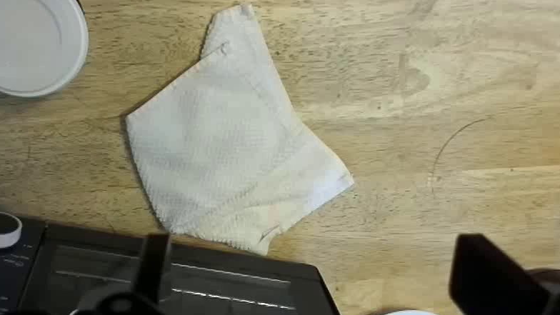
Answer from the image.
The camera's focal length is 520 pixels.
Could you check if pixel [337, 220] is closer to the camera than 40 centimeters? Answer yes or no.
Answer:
No
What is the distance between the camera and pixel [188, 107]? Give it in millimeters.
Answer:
Approx. 505 millimeters
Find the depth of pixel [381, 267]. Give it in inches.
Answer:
Approx. 24.6 inches
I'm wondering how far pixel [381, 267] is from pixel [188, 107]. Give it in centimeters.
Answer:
Approx. 29.8 centimeters
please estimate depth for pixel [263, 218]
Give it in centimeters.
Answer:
Approx. 56.3 centimeters
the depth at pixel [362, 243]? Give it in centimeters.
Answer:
Approx. 61.2 centimeters
